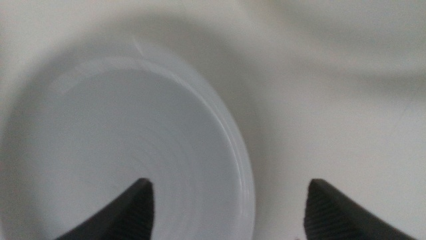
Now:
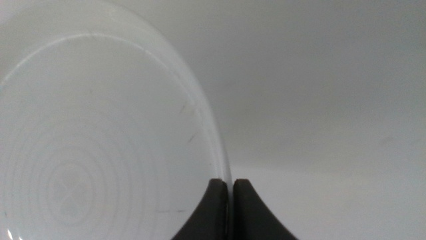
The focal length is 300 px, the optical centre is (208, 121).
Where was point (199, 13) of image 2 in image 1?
out of view
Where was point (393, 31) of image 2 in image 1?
out of view
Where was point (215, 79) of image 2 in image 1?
out of view
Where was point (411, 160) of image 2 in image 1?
out of view
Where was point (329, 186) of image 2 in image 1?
out of view
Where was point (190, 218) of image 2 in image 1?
on the gripper
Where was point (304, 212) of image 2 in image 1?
out of view
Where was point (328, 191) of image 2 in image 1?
out of view
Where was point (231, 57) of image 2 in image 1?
out of view
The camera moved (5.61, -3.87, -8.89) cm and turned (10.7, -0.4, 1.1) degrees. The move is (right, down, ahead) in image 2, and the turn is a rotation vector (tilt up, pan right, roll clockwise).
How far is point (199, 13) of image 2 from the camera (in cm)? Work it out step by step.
Match in image 1: out of view, so can't triangulate
Depth ≈ 30.8 cm
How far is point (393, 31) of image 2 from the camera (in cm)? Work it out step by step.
Match in image 1: out of view, so can't triangulate
Depth ≈ 25.4 cm
